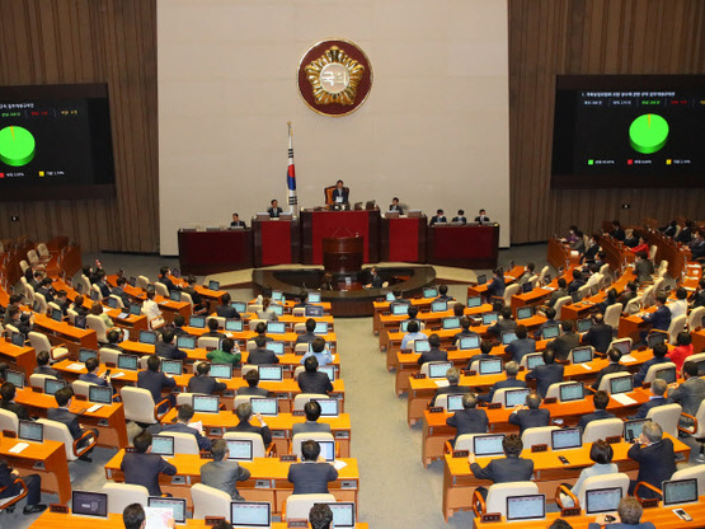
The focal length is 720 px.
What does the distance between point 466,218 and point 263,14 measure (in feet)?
27.8

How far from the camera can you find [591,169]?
881 inches

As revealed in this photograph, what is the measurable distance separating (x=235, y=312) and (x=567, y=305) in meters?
6.34

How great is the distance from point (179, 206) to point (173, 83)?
3.61 m

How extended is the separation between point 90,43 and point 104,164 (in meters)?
3.59

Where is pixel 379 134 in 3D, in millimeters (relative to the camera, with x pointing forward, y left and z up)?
(21536, -791, 3880)

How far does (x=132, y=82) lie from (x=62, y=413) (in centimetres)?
1507

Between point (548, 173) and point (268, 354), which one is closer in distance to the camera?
point (268, 354)

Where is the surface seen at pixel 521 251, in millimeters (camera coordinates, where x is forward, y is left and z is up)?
(22805, -5291, 419)

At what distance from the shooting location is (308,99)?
69.2 feet

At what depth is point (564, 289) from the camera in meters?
14.6

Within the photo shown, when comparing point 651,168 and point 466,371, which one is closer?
point 466,371

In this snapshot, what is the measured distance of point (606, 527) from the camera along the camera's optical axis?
6.09 meters

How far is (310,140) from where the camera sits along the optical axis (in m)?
21.4

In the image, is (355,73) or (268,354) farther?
(355,73)

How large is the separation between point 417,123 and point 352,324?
8.17 m

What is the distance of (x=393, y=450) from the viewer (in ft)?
32.5

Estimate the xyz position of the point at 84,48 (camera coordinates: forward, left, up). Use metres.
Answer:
(21.33, 8.01, 6.44)

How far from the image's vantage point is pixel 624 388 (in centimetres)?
953

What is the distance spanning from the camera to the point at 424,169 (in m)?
21.9

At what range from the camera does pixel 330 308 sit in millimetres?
16055
